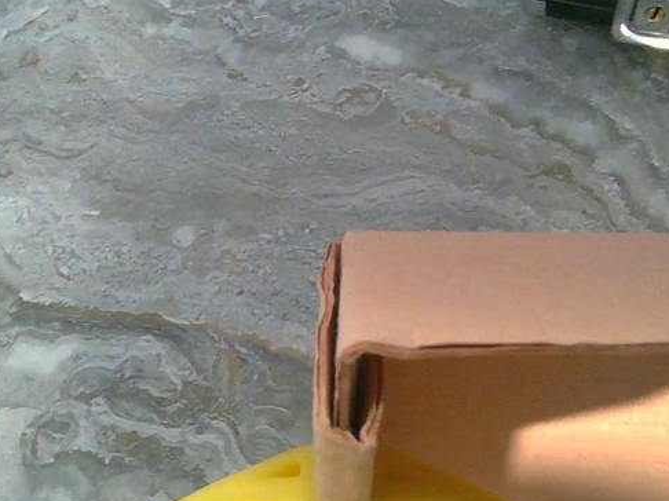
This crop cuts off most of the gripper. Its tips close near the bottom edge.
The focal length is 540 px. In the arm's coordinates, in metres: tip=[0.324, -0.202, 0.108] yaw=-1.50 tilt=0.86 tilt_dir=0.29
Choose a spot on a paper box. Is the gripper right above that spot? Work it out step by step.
Paper box: at (474, 336)
Going straight down, the gripper lands at: (406, 487)
Gap right in the picture ~ 0.025 m
Gap up in the picture ~ 0.013 m
Picture right, in the arm's axes = (cos(yaw), sin(yaw)) = (cos(-1.50), sin(-1.50)) = (0.071, -0.997)
Picture up, in the arm's axes = (-sin(yaw), cos(yaw)) = (0.997, 0.071)
Move = gap right * picture right + gap up * picture up = 0.025 * (0.071, -0.997) + 0.013 * (0.997, 0.071) = (0.015, -0.024) m
New position = tip + move = (0.324, -0.202) + (0.015, -0.024) = (0.339, -0.226) m
Distance to move = sqrt(0.015**2 + (-0.024)**2) = 0.028 m
Lined up (within 0.02 m)? 0.028 >= 0.02, so no
